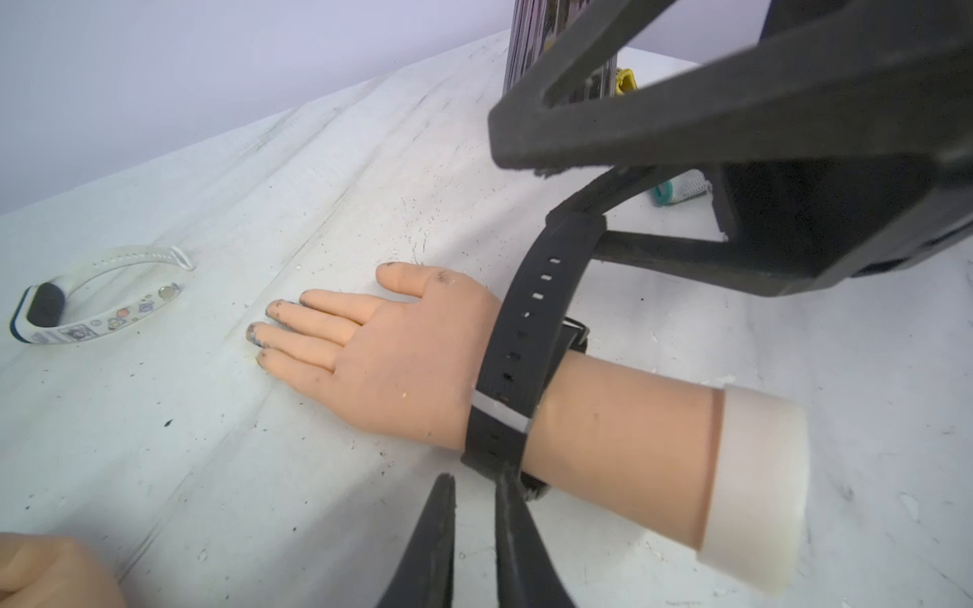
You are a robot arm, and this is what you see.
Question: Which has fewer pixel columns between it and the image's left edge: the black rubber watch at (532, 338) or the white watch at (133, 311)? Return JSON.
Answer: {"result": "the white watch"}

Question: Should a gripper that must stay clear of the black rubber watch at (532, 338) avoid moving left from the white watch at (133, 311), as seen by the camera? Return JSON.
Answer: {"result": "no"}

